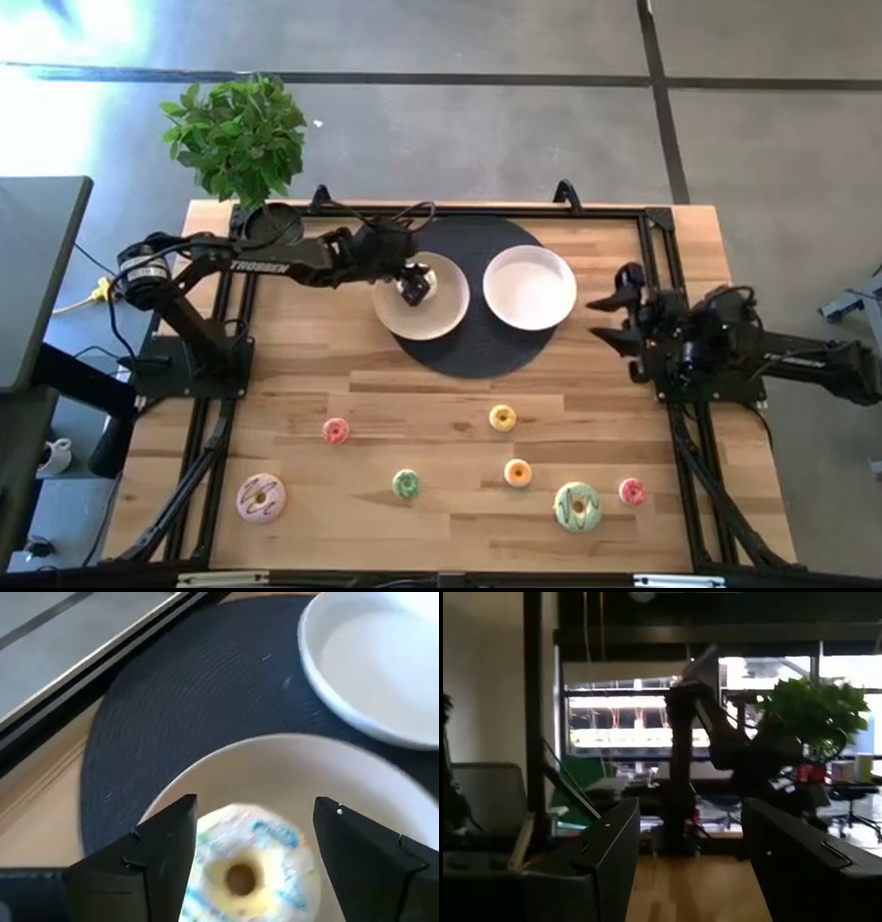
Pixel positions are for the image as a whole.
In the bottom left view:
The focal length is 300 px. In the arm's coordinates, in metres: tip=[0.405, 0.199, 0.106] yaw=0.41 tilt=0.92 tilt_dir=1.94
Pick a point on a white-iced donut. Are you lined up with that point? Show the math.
White-iced donut: at (242, 871)
Where the gripper would land if it went straight down: (249, 853)
Error right in the image ≈ -0.004 m
Error up in the image ≈ -0.008 m
Image right, in the arm's axes = (cos(yaw), sin(yaw)) = (cos(0.41), sin(0.41)) = (0.917, 0.399)
Image up, in the arm's axes = (-sin(yaw), cos(yaw)) = (-0.399, 0.917)
Move = error right * image right + error up * image up = -0.004 * (0.917, 0.399) + (-0.008) * (-0.399, 0.917) = (0.000, -0.009) m
Goal = tip + move = (0.405, 0.199) + (0.000, -0.009) = (0.405, 0.190) m
Distance to move = sqrt(0.000^2 + (-0.009)^2) = 0.009 m
Lined up (within 0.02 m)? 0.009 < 0.02, so yes
